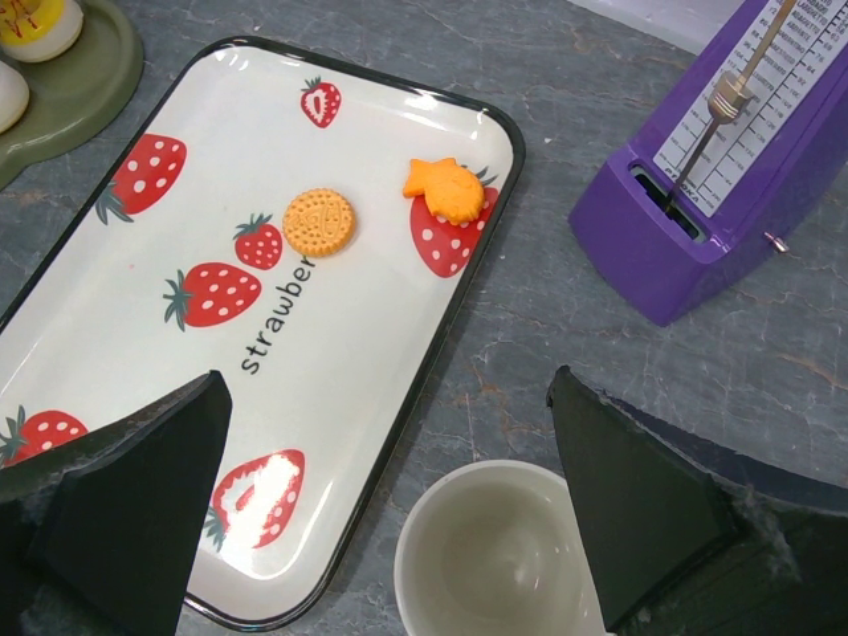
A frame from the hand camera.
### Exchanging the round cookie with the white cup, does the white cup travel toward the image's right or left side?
left

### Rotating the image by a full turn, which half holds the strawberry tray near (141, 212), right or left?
left

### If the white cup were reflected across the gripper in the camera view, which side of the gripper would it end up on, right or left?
left

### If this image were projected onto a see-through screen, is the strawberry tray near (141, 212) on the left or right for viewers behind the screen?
right

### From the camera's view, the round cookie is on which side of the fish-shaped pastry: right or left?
left

